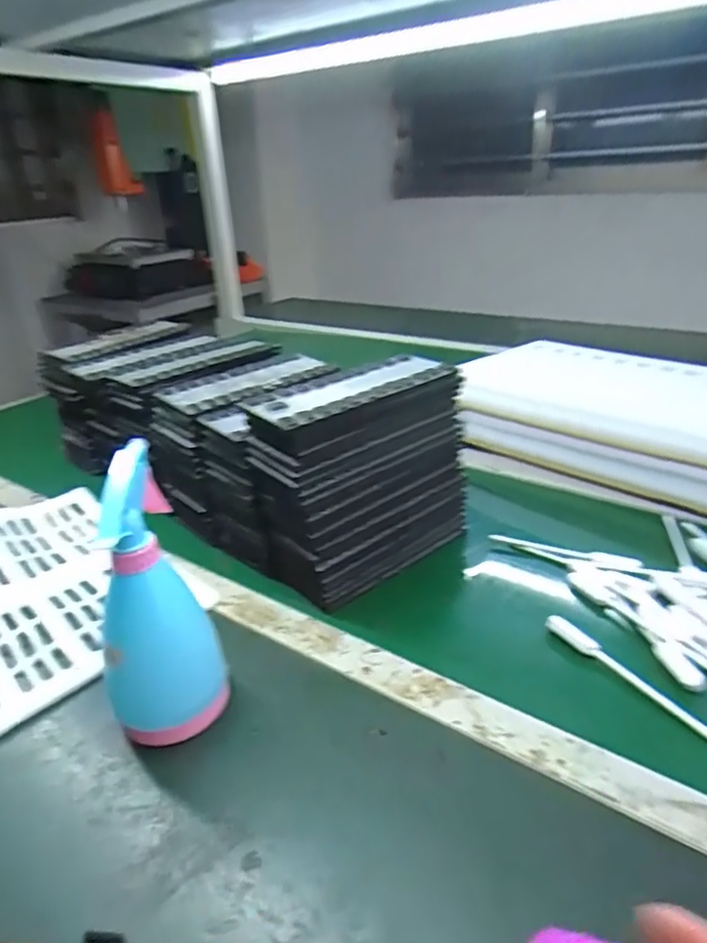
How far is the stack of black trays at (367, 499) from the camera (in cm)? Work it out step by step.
Endpoints: (343, 373), (343, 606)
True size ≈ 23.0 cm
Size in pixels = 606 − 373 = 233 px
Focal length ≈ 590 px
Depth = focal length × true size / size in pixels = 590 × 23.0 / 233 = 58.2 cm
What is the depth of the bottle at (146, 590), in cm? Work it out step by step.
Endpoints: (115, 451), (186, 739)
True size ≈ 21.1 cm
Size in pixels = √((186 − 115)² + (739 − 451)²) = 297 px
Depth = focal length × true size / size in pixels = 590 × 21.1 / 297 = 41.9 cm
